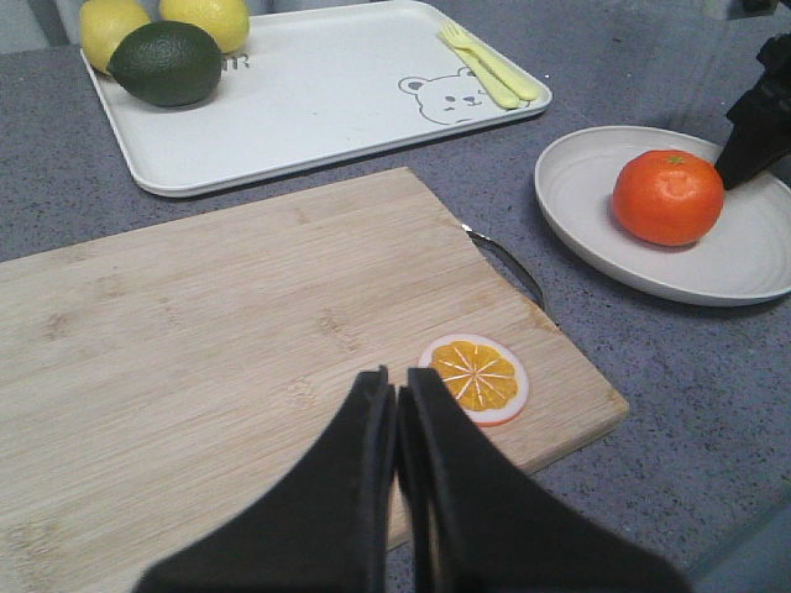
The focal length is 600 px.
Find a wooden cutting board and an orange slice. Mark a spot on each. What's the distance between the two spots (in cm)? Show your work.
Wooden cutting board: at (179, 355), depth ≈ 31.4 cm
Orange slice: at (485, 376), depth ≈ 31.5 cm
Gap across the image ≈ 15.8 cm
Depth gap = 31.5 − 31.4 = 0.1 cm
Total distance = √(gap across the image² + depth gap²) = √(15.8² + 0.1²) = 15.8 cm
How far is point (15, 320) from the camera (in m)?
0.32
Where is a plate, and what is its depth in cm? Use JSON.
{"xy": [737, 266], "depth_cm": 43.0}
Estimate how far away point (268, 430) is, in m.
0.29
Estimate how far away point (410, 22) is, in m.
0.69
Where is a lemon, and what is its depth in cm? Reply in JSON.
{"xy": [224, 19], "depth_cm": 54.7}
